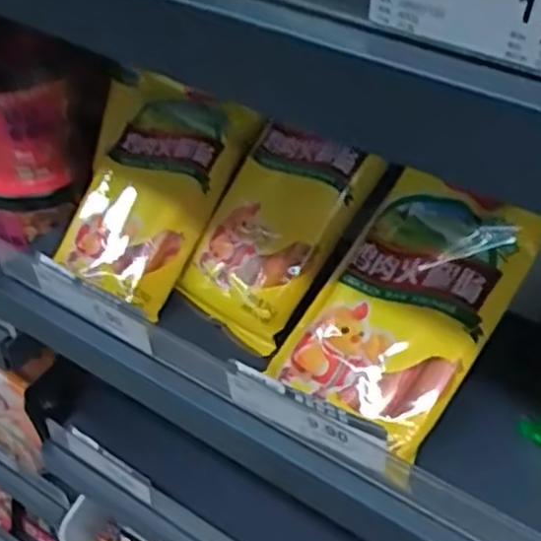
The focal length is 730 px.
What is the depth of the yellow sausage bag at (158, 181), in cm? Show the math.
Edges: (198, 90), (91, 285)
Physical size ≈ 15.1 cm
Size in pixels = sqrt((198 - 91)^2 + (285 - 90)^2) = 222 px
Depth = focal length * physical size / size in pixels = 730 * 15.1 / 222 = 49.7 cm
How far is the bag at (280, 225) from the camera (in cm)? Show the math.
Edges: (358, 148), (239, 341)
Physical size ≈ 14.8 cm
Size in pixels = sqrt((358 - 239)^2 + (341 - 148)^2) = 227 px
Depth = focal length * physical size / size in pixels = 730 * 14.8 / 227 = 47.6 cm
